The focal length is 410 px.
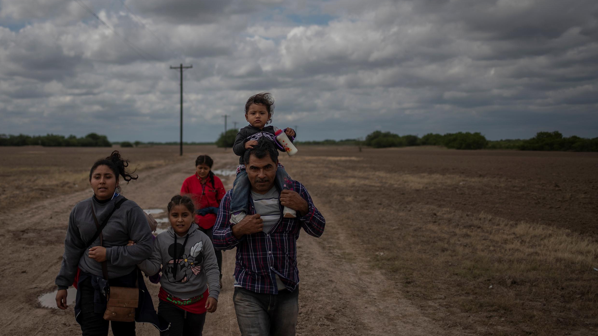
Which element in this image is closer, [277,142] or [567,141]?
[277,142]

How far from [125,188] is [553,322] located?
1639 cm

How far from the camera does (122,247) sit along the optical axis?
10.6ft

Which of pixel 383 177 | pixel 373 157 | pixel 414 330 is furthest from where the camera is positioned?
pixel 373 157

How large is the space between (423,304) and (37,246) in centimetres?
754

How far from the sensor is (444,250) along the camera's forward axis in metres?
9.09

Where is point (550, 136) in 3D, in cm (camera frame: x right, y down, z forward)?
(2230, -280, 3662)

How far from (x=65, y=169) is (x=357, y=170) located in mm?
22779

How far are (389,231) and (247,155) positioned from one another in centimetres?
861

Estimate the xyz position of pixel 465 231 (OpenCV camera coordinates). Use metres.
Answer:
(4.35, 1.67, 10.81)

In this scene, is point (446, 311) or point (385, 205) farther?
point (385, 205)

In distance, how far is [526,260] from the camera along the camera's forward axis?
813 cm

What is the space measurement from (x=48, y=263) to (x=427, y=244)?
25.4 feet

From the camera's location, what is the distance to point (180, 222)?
3.72 meters

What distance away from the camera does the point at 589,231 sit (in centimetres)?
1043

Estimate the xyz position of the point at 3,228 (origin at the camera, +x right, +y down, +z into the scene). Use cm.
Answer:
(-706, 144, 986)

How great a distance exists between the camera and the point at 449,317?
5.45 meters

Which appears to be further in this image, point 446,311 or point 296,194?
point 446,311

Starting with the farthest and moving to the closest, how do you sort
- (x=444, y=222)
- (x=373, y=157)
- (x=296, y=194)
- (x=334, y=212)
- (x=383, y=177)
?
(x=373, y=157) → (x=383, y=177) → (x=334, y=212) → (x=444, y=222) → (x=296, y=194)

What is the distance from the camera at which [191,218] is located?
3.81 meters

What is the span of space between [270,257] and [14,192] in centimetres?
1672

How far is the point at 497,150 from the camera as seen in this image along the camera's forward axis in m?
63.3

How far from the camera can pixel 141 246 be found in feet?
10.7
